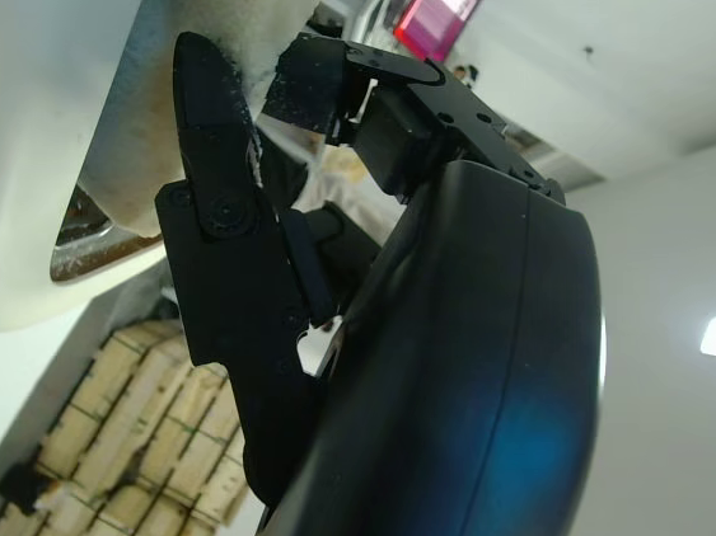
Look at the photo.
[request] How far is the point at x=224, y=131 located from the point at x=532, y=59?
a. 5.611 meters
b. 22.529 meters
c. 11.243 meters
d. 2.800 meters
[reply] d
[request] What's the depth to the point at x=239, y=281?
a. 0.038 meters
b. 0.072 meters
[reply] b
[request] Is the distance from the camera to the point at x=76, y=489 greater than the distance to the point at x=26, y=374?
a. No
b. Yes
[reply] b
[request] Distance of the point at x=224, y=131 from camera < 0.03 meters?
a. Yes
b. No
[reply] b
[request] Looking at this photo, what's the depth of the point at x=532, y=59?
a. 2.338 meters
b. 4.133 meters
c. 1.323 meters
d. 7.305 meters
[reply] a
